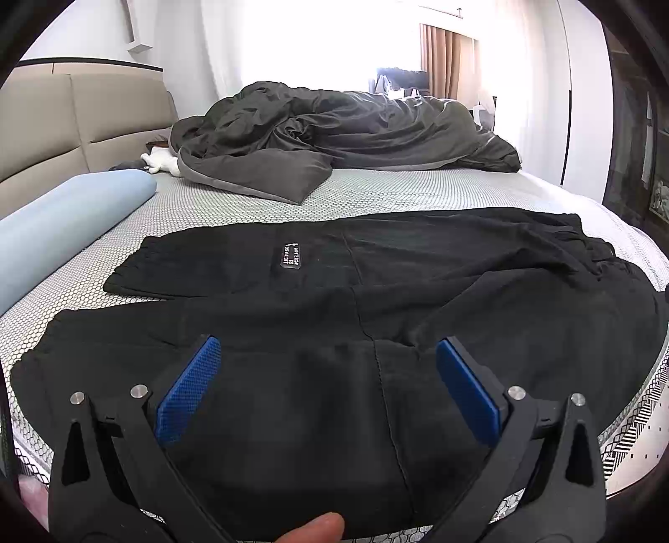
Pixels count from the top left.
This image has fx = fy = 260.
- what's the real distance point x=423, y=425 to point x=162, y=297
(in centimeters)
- 25 centimeters
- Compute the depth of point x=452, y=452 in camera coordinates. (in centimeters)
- 10 centimeters
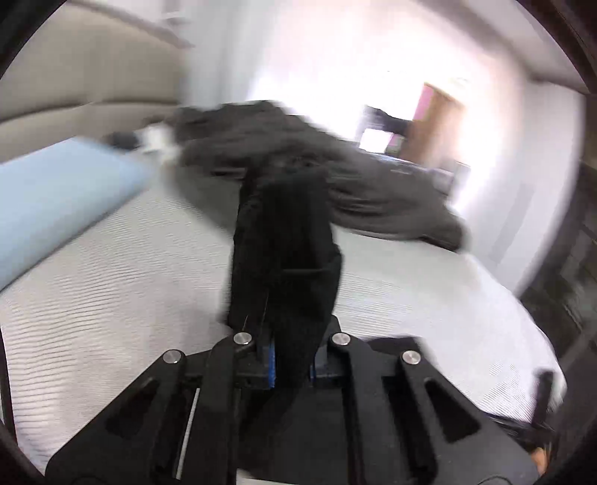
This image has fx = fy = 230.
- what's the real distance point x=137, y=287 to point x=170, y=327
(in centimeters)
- 10 centimeters
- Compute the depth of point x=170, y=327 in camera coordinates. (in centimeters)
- 28 centimeters
